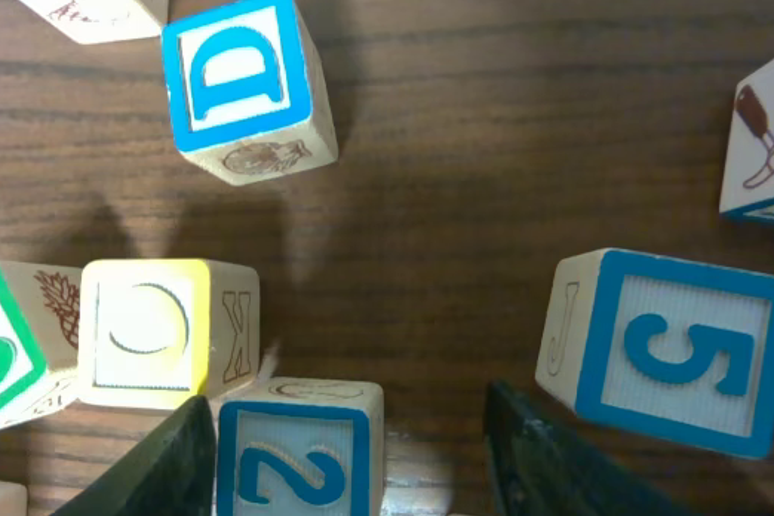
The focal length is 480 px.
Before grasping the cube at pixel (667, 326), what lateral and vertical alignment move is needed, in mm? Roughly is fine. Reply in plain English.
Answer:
Slide 54 millimetres right and 28 millimetres up.
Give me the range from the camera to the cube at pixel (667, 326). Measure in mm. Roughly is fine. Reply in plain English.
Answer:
Close to 78 millimetres.
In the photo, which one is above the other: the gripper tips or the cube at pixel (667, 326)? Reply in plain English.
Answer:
In the photo, the cube at pixel (667, 326) is above the gripper tips.
